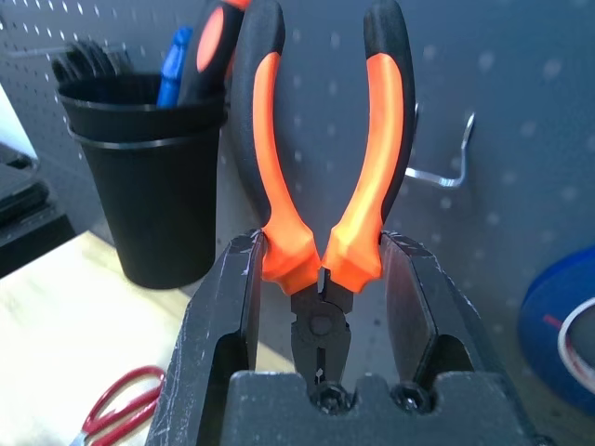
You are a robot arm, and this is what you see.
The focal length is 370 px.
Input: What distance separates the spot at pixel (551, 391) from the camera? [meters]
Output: 0.224 m
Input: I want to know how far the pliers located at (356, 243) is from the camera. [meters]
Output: 0.115 m
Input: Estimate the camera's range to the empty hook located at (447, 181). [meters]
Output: 0.197 m
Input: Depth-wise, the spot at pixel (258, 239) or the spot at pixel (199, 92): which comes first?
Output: The spot at pixel (258, 239)
